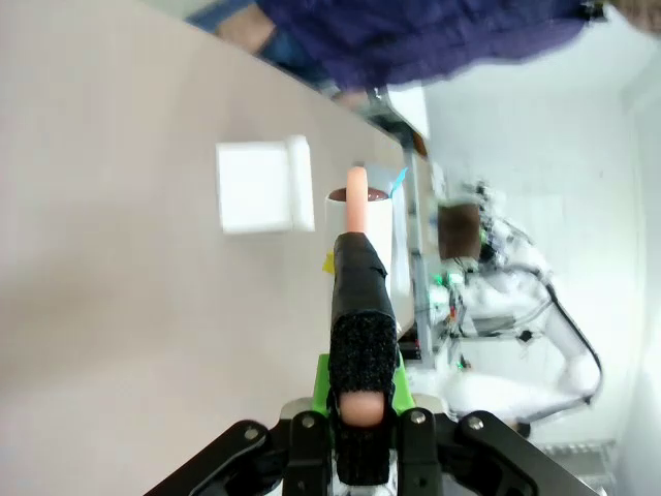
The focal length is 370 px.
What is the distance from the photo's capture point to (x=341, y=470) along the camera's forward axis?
0.338 ft

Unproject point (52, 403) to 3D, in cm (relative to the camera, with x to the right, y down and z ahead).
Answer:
(-23.0, 12.4, 23.1)

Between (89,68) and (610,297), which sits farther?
(610,297)

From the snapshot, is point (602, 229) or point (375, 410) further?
point (602, 229)

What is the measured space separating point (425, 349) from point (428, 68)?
182.7cm

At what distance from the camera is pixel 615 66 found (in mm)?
2206

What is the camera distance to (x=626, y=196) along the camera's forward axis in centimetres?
276.0

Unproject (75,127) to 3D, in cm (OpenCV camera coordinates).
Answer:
(-22.4, -11.1, 26.5)

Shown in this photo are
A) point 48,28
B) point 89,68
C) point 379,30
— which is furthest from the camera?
point 379,30

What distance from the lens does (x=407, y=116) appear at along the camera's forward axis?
4.319 feet

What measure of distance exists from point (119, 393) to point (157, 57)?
0.350 meters

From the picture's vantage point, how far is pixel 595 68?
235.8 cm

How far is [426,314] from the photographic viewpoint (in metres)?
2.140

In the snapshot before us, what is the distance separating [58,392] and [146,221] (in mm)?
184

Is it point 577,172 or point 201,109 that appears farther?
point 577,172

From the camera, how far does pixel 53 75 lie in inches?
9.31

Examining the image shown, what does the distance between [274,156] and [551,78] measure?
3.587 metres

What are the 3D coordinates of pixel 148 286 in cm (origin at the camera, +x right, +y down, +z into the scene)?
(-17.9, 3.3, 33.9)

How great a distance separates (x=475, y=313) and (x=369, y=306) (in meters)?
2.755

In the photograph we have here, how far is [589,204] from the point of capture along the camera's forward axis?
2.978m

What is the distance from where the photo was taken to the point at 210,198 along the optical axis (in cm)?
42.4

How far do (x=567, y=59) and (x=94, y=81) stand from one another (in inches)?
135.70

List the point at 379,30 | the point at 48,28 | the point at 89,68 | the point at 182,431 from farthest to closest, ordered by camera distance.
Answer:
the point at 379,30
the point at 182,431
the point at 89,68
the point at 48,28
